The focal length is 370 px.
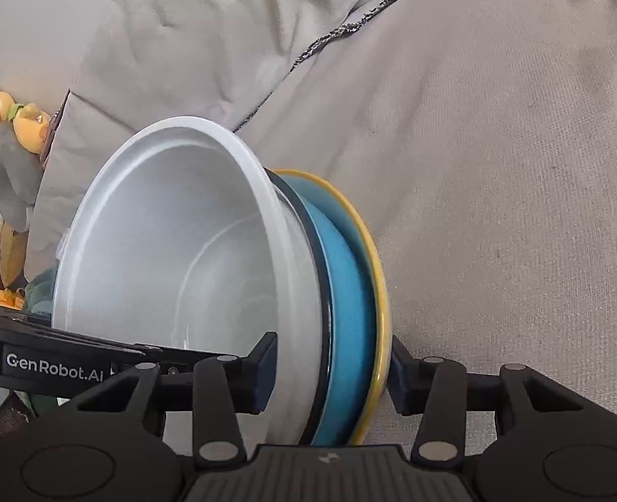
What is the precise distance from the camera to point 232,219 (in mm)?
156

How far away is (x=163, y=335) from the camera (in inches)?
6.55

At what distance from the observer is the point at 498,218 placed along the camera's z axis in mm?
152

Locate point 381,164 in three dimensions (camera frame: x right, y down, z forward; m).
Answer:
(0.045, -0.054, 0.225)

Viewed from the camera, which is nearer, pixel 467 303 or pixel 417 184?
pixel 467 303

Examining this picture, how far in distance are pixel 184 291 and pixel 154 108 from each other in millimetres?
470

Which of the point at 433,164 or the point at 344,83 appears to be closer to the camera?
the point at 433,164

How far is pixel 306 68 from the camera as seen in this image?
391mm

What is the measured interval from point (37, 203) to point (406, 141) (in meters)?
1.005

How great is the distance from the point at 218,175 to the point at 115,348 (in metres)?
0.074

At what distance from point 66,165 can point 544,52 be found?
83.1 centimetres

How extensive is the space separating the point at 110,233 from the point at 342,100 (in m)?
0.220

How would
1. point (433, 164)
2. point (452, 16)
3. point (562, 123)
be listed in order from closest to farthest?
point (562, 123) → point (433, 164) → point (452, 16)

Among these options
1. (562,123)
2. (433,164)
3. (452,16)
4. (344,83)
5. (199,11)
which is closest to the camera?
(562,123)

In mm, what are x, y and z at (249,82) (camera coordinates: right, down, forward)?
(-81, -225, 461)

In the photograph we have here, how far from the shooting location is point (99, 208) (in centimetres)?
13.9

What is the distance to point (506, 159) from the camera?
15.7cm

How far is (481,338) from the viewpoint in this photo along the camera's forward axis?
0.456 ft

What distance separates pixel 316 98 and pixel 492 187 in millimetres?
218

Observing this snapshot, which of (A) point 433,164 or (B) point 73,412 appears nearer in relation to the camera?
(B) point 73,412

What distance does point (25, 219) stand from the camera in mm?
914

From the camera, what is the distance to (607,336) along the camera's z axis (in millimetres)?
99

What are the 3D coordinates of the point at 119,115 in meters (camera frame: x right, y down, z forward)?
(-0.324, -0.229, 0.547)
